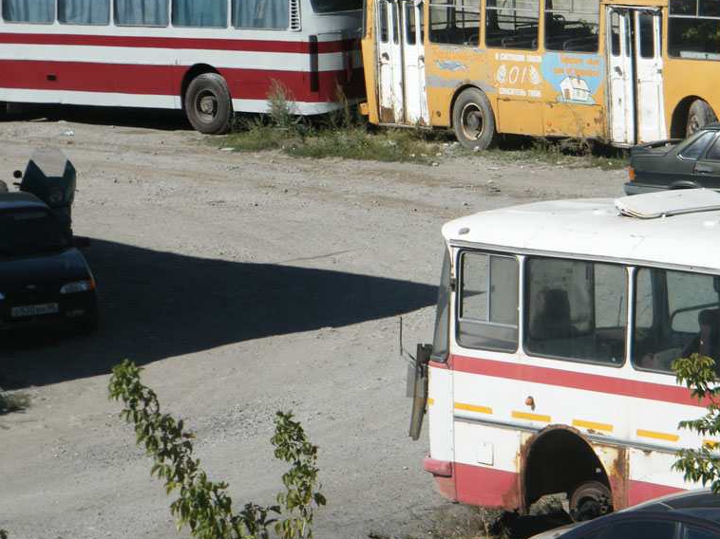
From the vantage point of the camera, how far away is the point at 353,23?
47347 millimetres

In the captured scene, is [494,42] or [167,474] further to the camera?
[494,42]

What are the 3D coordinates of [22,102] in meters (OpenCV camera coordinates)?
(-6.65, -3.30, 52.46)

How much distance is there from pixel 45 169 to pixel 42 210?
3643mm

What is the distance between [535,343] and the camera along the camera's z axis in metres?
18.0

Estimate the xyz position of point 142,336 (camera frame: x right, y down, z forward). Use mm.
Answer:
(-2388, 733, 29226)

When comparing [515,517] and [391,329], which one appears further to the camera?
[391,329]

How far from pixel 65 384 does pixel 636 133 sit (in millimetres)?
16340

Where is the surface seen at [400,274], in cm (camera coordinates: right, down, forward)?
(49, 6, 3244)

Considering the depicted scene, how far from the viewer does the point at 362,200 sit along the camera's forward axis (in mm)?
39490

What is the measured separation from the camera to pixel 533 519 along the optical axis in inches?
773

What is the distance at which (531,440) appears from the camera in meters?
18.0

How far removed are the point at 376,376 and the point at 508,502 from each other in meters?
7.83

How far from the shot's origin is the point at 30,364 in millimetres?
27645

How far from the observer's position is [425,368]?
19.4m

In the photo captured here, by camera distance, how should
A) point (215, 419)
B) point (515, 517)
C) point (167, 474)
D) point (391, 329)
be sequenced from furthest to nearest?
1. point (391, 329)
2. point (215, 419)
3. point (515, 517)
4. point (167, 474)

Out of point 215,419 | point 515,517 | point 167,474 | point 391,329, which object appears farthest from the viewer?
point 391,329

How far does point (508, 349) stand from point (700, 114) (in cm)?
2121

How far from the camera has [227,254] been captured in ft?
114

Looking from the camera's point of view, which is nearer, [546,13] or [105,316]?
[105,316]

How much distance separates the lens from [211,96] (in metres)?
49.5

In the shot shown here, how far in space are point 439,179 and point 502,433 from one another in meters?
23.3

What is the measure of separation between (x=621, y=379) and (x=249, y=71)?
30.9 m
